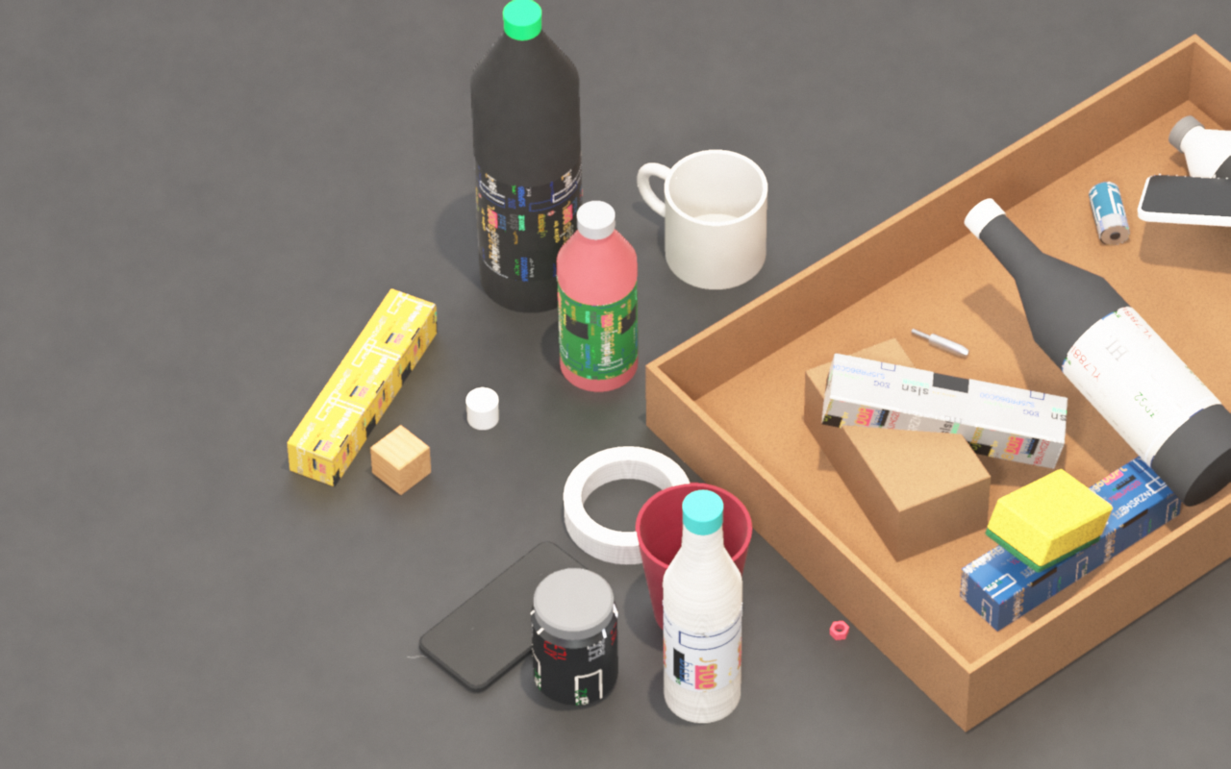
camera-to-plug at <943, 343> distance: 410 cm
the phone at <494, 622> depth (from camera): 392 cm
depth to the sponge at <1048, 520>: 386 cm
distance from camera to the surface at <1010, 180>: 418 cm
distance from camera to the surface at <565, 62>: 398 cm
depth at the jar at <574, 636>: 380 cm
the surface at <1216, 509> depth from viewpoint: 390 cm
